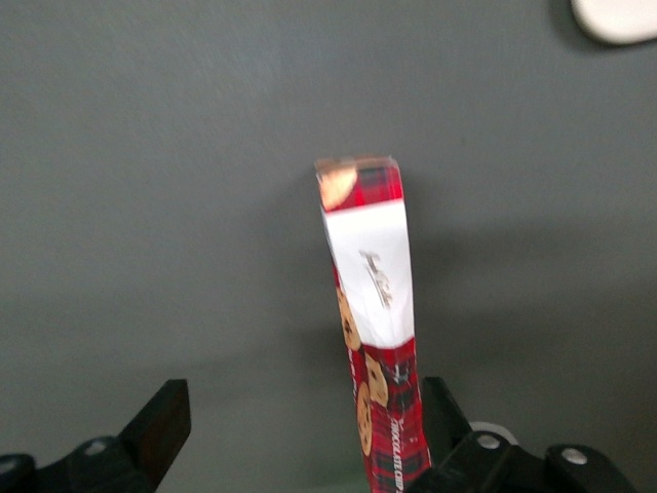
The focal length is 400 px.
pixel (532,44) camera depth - 0.249 metres
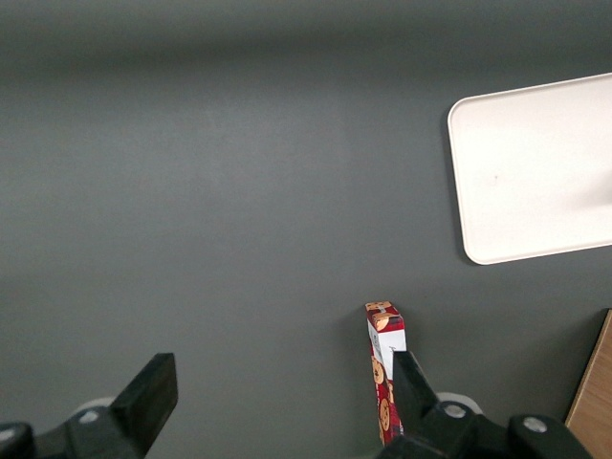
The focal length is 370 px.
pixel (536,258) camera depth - 0.606 metres
